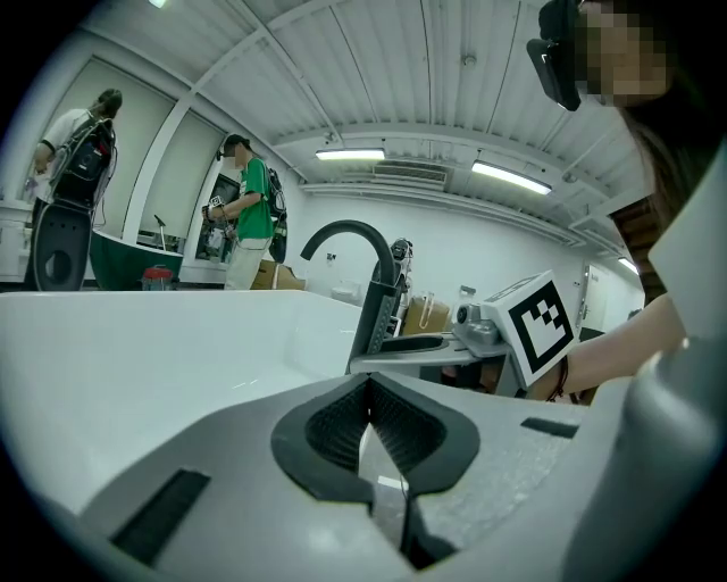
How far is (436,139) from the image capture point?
1.72 metres

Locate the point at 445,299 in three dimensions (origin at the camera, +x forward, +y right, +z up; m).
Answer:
(3.200, 1.610, -0.209)

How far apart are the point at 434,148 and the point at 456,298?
267.9 cm

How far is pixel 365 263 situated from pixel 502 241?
291.8cm

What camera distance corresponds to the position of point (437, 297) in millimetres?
3246

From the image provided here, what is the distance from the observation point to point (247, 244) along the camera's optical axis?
46.63 inches

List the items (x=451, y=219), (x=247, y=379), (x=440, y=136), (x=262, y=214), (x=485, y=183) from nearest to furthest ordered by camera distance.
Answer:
(x=247, y=379)
(x=262, y=214)
(x=440, y=136)
(x=485, y=183)
(x=451, y=219)

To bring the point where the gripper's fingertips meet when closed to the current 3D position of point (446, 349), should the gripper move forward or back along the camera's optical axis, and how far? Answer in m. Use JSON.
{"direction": "forward", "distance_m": 0.034}

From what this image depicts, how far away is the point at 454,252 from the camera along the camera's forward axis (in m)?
3.15

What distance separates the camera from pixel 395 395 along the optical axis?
0.08 metres

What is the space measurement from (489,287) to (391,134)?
123.68 inches

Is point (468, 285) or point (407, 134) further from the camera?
point (468, 285)

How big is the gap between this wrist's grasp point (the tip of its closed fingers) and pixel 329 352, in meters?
1.03

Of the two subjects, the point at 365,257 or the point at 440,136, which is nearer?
the point at 440,136

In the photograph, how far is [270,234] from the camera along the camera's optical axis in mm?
1280

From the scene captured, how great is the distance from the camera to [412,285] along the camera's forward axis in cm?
338.2

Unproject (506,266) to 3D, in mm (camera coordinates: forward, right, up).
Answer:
(2846, 2830, 448)

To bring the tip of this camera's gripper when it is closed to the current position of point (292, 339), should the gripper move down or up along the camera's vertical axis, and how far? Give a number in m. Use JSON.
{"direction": "down", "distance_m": 0.280}

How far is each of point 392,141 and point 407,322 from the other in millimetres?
2950

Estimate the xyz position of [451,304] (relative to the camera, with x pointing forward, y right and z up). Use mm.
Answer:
(3166, 1720, -299)

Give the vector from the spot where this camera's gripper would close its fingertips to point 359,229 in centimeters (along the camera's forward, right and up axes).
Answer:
(18.6, -1.7, 16.0)

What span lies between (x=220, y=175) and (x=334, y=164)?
7.303 ft

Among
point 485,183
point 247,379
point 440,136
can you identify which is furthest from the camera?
point 485,183

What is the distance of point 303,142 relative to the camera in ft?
7.55

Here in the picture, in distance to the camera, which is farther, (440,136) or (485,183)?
(485,183)

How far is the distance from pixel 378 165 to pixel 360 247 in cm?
167.9

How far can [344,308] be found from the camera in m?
1.12
